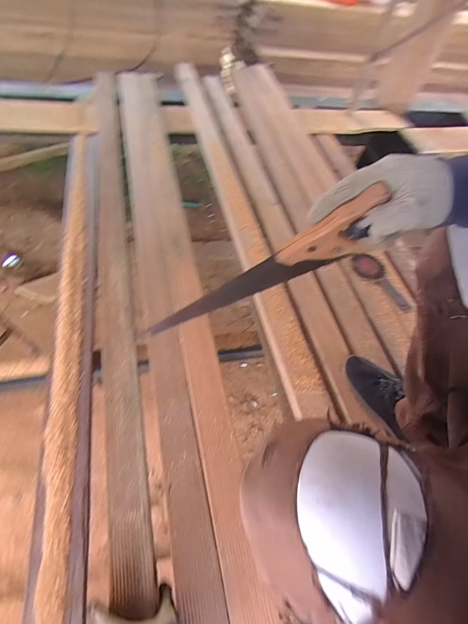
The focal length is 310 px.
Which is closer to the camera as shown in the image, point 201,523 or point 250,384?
point 201,523

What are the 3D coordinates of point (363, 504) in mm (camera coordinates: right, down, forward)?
(93, 138, 221)

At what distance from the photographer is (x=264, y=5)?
1935 mm

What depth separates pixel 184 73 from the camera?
1406mm

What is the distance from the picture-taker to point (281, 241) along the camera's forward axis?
0.916 meters

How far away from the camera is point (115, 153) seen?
3.473 feet

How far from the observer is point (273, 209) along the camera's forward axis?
97.5 cm

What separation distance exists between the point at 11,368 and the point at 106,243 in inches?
15.01

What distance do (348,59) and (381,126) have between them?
2.535ft

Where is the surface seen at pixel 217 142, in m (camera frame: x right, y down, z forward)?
(-0.062, -0.632, 1.156)

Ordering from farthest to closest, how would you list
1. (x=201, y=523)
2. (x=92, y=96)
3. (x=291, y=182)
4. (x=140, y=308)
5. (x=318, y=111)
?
(x=318, y=111)
(x=92, y=96)
(x=291, y=182)
(x=140, y=308)
(x=201, y=523)

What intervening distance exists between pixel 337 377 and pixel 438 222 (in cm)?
42.2

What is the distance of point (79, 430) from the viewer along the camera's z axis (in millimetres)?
618

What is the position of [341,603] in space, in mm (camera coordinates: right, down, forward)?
(74, 199, 211)

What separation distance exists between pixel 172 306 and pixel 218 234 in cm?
164.2

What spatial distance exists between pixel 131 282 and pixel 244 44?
7.195ft

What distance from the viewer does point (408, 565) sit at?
0.665 ft

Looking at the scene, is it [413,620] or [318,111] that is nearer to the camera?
[413,620]

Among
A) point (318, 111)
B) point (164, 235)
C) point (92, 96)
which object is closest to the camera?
point (164, 235)

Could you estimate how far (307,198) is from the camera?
1.047m

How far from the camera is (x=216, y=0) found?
62.70 inches

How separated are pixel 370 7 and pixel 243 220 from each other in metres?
1.915

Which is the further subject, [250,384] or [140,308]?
[250,384]
